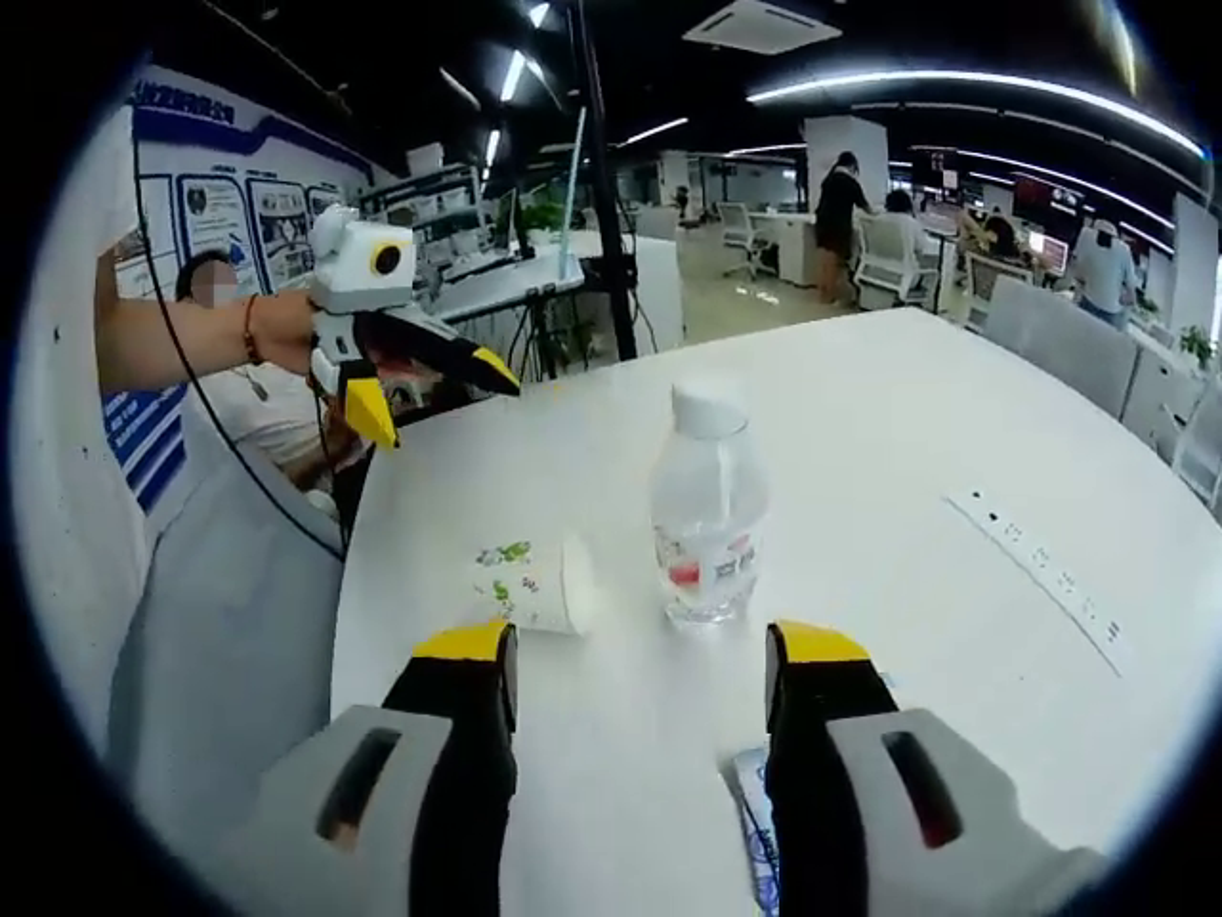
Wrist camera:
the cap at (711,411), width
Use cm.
Maybe 2.9cm.
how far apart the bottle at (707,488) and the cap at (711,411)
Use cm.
My estimate is 3.5cm.
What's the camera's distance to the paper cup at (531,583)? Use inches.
The camera is 9.0in from the paper cup at (531,583).
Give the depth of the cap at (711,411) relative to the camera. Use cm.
I'd say 15.3cm.
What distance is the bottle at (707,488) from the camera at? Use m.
Roughly 0.169m from the viewpoint.
